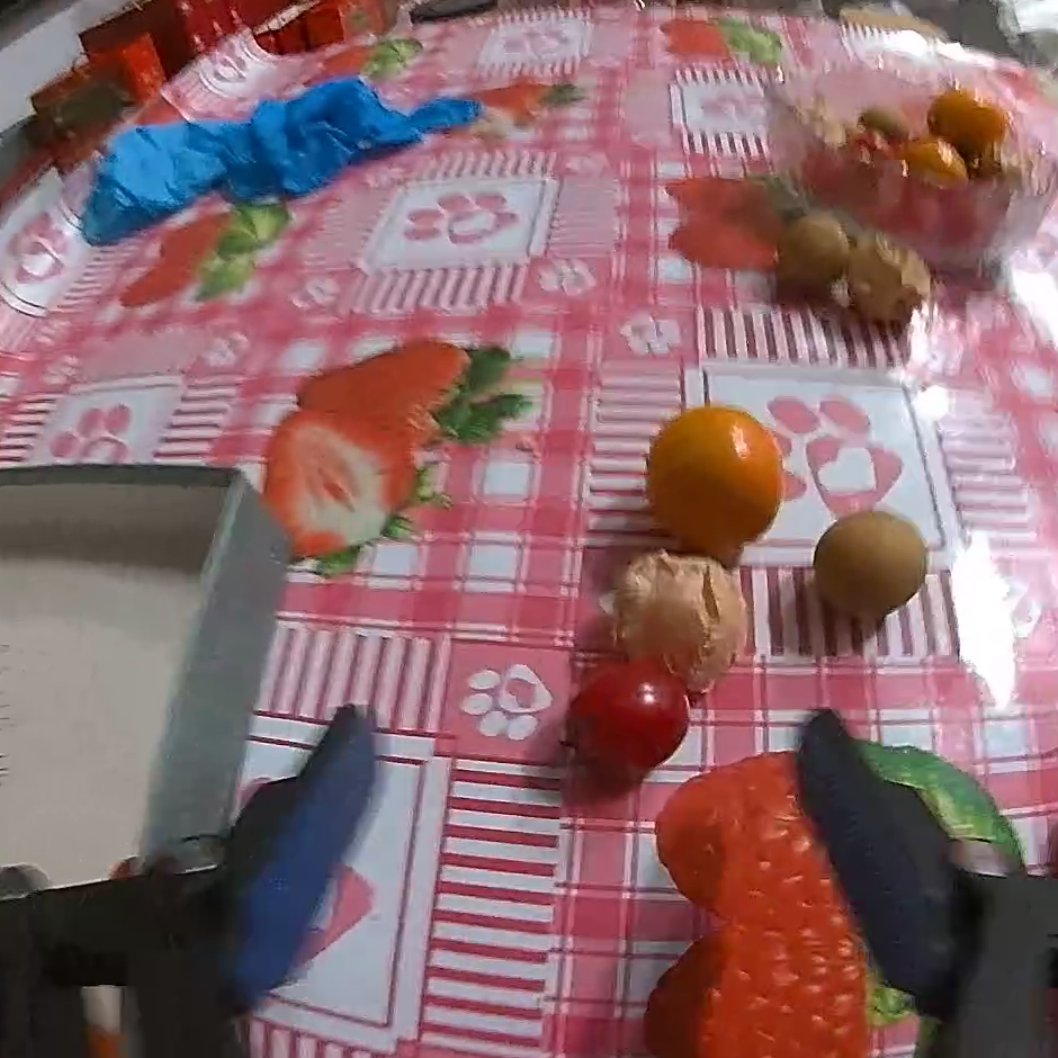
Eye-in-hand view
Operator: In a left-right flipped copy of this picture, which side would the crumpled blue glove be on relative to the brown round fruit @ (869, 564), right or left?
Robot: right
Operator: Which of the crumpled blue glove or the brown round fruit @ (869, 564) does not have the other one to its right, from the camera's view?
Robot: the brown round fruit
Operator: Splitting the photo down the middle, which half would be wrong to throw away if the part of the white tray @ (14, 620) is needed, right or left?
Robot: left
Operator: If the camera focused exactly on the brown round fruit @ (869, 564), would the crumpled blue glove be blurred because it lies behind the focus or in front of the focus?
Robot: behind the focus
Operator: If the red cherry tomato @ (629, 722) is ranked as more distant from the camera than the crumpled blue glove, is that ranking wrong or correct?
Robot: wrong
